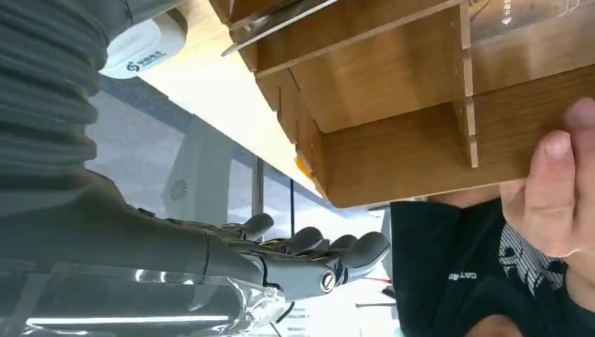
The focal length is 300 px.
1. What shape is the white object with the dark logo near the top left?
Rounded, with curved corners
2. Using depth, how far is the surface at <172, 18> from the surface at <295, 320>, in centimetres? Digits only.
529.6
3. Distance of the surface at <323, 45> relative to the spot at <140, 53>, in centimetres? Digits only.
14.4
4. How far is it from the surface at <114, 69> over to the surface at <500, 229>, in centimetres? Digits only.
74.3
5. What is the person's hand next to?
The brown wooden organizer
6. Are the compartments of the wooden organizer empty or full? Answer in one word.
Empty
